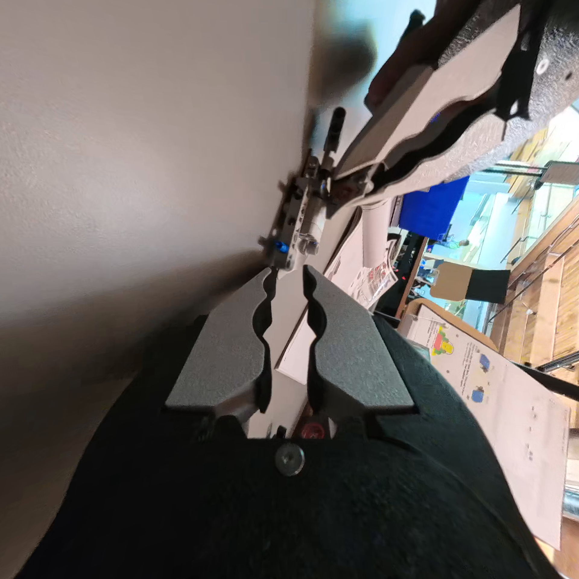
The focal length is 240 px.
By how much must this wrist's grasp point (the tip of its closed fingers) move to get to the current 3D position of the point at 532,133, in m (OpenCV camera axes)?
(0.154, -0.085, 0.002)

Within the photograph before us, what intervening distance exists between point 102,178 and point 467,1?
0.17 m

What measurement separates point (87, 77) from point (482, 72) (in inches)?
6.61

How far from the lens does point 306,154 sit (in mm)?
149

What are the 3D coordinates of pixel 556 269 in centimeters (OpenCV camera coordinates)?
(532.1, -40.6, 484.0)

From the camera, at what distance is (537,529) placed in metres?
0.45

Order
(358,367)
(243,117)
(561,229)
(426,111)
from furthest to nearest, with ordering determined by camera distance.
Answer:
(561,229) > (426,111) > (243,117) > (358,367)

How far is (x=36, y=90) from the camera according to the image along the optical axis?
5.1cm

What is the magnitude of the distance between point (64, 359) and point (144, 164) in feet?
0.21

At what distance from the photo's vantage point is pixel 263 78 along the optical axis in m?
0.10

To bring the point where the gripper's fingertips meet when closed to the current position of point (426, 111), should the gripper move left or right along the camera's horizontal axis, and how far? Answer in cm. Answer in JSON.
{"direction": "right", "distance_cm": 7.1}

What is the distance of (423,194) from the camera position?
0.50 meters

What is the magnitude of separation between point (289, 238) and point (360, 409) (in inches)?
3.88

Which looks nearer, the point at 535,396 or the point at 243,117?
the point at 243,117

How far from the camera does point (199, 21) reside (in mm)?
74

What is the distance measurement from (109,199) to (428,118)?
0.504 feet

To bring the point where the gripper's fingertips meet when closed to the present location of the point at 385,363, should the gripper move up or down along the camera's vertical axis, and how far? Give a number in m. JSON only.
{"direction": "down", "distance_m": 0.037}

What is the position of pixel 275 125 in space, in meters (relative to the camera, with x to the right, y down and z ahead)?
(-0.007, -0.079, 0.117)

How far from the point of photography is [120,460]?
5.3 cm

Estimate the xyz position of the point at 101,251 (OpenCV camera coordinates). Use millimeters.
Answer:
(-55, -11, 71)

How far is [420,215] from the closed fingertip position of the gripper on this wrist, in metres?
0.51

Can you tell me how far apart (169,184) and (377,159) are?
0.11m

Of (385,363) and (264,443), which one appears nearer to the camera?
(264,443)

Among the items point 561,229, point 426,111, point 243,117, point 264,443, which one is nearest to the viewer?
point 264,443

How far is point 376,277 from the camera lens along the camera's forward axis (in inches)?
17.75

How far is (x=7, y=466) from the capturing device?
0.07 metres

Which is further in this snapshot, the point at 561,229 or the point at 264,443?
the point at 561,229
